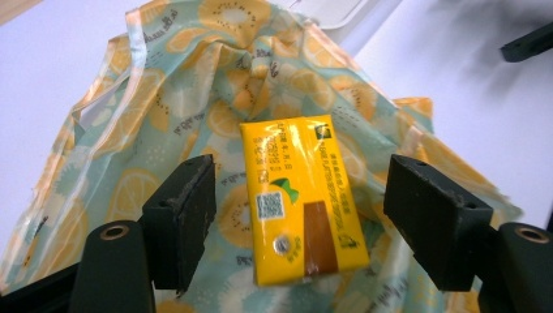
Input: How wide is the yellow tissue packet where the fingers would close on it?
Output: Maybe 4.5cm.
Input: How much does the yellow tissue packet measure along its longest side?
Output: I'd guess 6.9cm.
